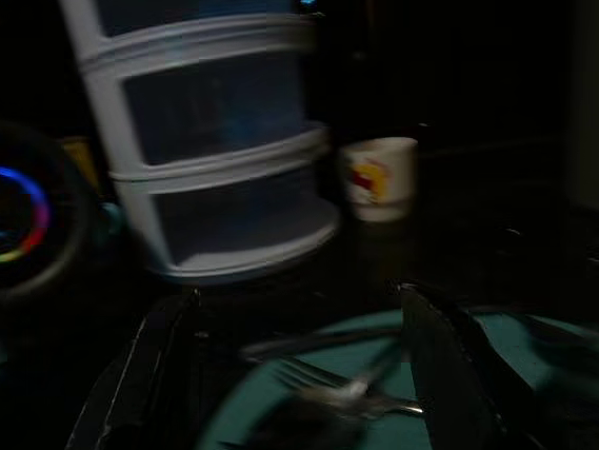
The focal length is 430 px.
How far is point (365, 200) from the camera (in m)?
0.48
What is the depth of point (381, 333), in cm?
25.6
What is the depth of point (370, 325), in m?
0.27
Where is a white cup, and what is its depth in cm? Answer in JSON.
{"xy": [379, 165], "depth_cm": 46.0}
